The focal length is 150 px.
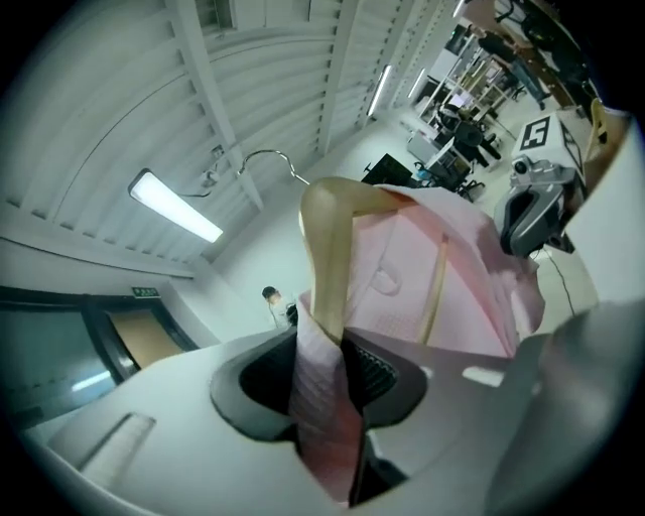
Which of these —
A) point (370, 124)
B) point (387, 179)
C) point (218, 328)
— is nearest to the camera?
point (218, 328)

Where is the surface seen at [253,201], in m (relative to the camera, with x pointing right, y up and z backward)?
(-1.009, 0.836, -2.208)

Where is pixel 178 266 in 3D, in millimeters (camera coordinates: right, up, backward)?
(-1926, -168, -1675)

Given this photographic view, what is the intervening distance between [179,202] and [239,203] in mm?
1311

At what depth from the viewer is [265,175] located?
2.189m

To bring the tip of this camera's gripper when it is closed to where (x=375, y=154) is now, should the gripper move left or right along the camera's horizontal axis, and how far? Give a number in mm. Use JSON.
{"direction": "right", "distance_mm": 1324}

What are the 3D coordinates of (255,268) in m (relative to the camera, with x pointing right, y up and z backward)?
(-0.958, -0.217, -2.231)

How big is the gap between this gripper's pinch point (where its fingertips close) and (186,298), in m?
2.136

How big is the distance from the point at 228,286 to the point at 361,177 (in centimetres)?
307.6

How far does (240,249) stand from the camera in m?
2.275

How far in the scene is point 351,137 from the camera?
3121 millimetres

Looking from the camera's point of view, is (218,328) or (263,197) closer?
(218,328)

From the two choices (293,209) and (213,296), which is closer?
(213,296)

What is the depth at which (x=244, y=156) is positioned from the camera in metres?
1.581

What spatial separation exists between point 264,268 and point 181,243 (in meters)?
1.213

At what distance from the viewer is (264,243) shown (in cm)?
233.1

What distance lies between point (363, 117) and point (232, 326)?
5021 millimetres

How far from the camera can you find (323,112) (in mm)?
1983

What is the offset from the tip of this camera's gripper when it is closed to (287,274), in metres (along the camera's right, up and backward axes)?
(-0.467, -0.252, -2.152)

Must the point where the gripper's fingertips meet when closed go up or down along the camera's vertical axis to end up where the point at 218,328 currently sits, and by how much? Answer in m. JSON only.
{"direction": "down", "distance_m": 0.806}

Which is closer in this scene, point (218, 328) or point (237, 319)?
point (218, 328)

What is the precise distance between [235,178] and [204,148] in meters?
0.634

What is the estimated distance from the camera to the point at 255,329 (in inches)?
74.98

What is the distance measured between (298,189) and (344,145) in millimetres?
1674

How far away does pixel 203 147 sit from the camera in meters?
1.064

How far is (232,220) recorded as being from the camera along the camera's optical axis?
223.7 cm

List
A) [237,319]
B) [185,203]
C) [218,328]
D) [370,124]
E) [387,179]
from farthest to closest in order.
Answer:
[370,124] > [387,179] > [237,319] > [218,328] > [185,203]
